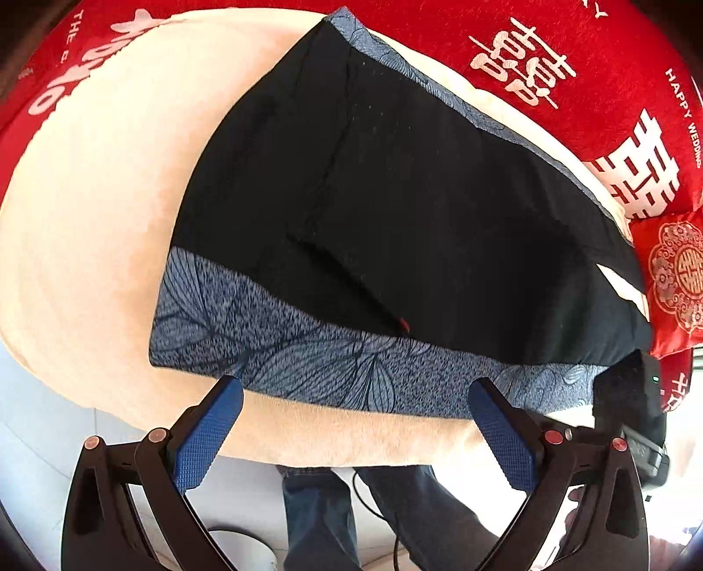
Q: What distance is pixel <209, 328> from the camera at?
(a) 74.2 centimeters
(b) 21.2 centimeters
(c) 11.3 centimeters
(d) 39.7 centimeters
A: c
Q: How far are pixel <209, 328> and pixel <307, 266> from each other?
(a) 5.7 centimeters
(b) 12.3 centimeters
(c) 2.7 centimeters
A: a
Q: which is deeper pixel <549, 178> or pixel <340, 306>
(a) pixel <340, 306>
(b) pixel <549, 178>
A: b
